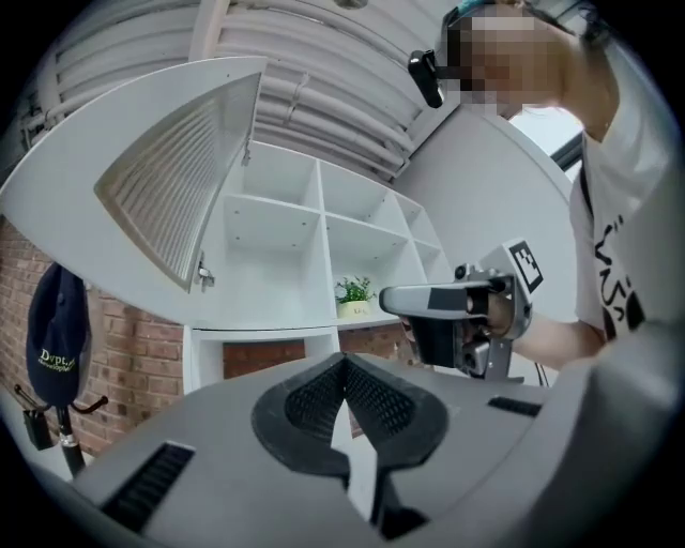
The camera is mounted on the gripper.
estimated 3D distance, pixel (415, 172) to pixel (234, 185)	155 centimeters
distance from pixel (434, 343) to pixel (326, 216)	43 centimeters
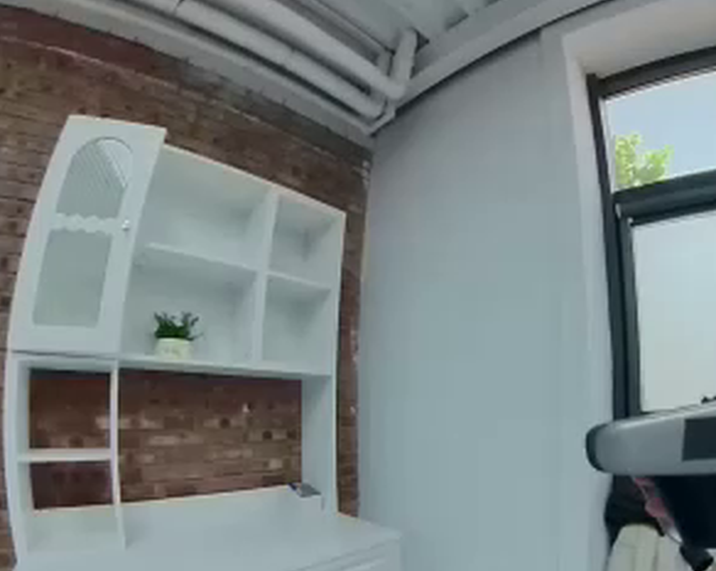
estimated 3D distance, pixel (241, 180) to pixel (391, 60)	109 centimeters
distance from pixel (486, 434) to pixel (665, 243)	95 centimeters
